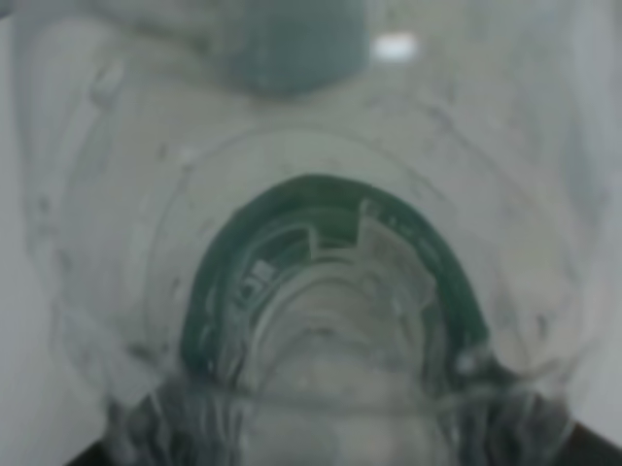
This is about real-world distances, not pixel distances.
Going straight from point (71, 433) to point (64, 407) covers 1 centimeter.
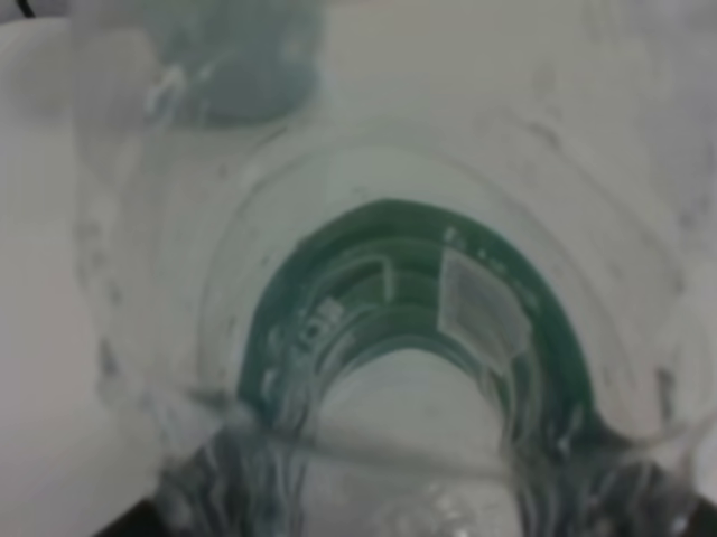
Going straight from point (18, 360) to point (99, 427) covers 3 centimeters.
